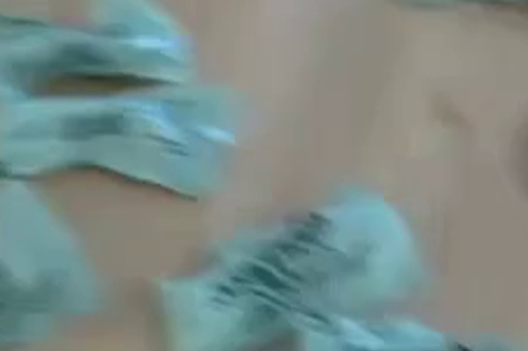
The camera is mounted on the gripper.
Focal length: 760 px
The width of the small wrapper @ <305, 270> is 23 millimetres.
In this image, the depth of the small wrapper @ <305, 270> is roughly 171 millimetres.
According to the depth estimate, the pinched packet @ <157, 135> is 171 millimetres from the camera.
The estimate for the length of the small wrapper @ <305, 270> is 59 millimetres.
